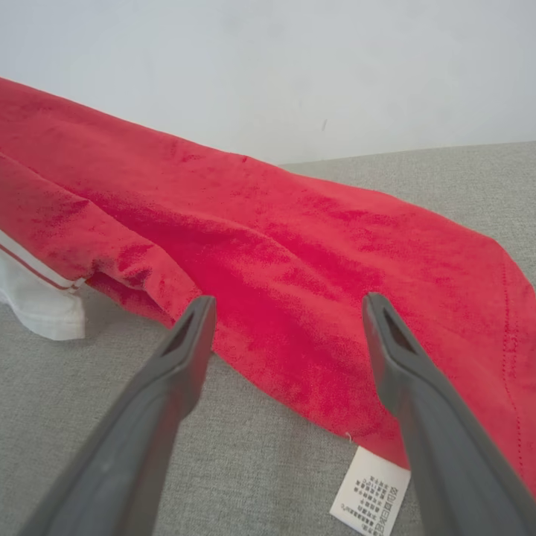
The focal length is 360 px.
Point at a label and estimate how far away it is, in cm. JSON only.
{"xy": [369, 499], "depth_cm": 15.6}
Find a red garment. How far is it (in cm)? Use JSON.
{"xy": [154, 214], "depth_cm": 22.1}
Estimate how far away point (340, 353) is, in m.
0.191
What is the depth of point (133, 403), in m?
0.074
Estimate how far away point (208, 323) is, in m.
0.103
